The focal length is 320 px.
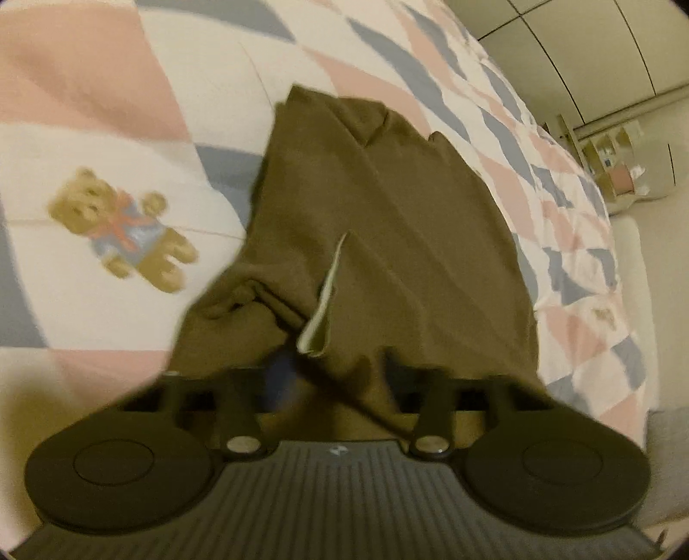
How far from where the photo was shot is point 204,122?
148mm

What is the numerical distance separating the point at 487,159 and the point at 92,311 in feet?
1.534

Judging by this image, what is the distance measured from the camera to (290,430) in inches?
5.35

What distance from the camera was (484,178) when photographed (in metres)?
0.373

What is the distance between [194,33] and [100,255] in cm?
15.9

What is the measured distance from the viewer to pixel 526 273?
395 millimetres

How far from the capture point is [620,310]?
514mm

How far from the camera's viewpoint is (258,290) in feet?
0.452

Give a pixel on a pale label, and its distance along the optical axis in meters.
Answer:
(321, 310), 0.148 meters

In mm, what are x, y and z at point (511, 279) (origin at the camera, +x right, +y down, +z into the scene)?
(185, 4, 325)

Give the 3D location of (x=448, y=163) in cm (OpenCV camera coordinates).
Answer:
(9.9, -11.1, 28.7)

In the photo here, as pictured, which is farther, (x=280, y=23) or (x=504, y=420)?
(x=280, y=23)

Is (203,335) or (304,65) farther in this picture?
(304,65)

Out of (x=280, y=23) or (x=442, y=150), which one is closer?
(x=280, y=23)

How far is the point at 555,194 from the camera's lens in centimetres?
65.0

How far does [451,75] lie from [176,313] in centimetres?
50.9

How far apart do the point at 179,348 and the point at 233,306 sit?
0.102ft

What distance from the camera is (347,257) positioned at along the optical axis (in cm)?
17.3
